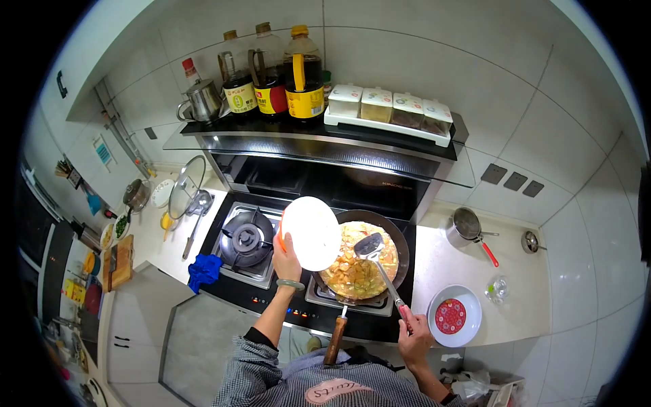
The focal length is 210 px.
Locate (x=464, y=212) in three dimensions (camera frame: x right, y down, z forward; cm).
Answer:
(51.5, -0.8, 73.2)

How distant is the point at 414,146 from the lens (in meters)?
0.467

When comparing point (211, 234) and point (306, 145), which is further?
point (211, 234)

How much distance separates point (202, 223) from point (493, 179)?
1241mm

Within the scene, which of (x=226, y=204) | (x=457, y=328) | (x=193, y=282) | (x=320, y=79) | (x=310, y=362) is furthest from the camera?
(x=226, y=204)

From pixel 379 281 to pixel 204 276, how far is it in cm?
67.1

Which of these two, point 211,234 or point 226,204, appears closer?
point 211,234

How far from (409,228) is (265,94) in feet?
2.358

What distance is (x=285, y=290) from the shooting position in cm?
42.6

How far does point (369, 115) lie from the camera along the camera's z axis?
43.7 centimetres

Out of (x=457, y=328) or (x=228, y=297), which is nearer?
(x=457, y=328)

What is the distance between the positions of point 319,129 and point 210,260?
2.150 feet

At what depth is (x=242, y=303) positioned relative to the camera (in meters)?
0.680

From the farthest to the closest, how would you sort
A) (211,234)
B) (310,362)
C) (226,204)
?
1. (226,204)
2. (211,234)
3. (310,362)

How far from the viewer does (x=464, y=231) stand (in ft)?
2.495

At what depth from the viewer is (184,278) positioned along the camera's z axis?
686 mm

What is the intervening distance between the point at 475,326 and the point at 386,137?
718 millimetres

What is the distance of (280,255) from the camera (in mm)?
458

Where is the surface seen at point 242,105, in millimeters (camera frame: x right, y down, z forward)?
(-255, -292, 463)

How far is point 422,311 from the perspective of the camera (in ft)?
2.167

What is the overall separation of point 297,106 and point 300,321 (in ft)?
2.153

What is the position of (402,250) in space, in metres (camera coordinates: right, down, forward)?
(0.221, 0.120, 0.669)

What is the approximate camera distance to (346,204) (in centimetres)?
92.6
